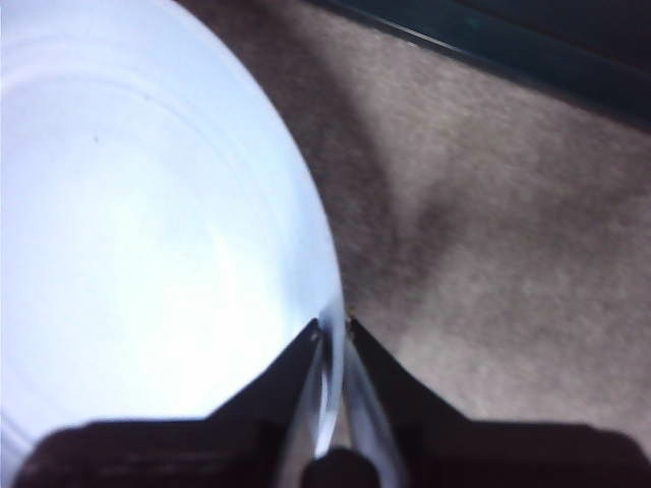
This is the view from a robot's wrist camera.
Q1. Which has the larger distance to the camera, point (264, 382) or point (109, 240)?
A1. point (109, 240)

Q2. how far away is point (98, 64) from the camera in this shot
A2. 14.1 centimetres

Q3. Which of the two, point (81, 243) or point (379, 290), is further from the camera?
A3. point (81, 243)

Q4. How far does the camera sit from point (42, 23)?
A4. 13.9 centimetres

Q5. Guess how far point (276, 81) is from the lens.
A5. 13.2 centimetres

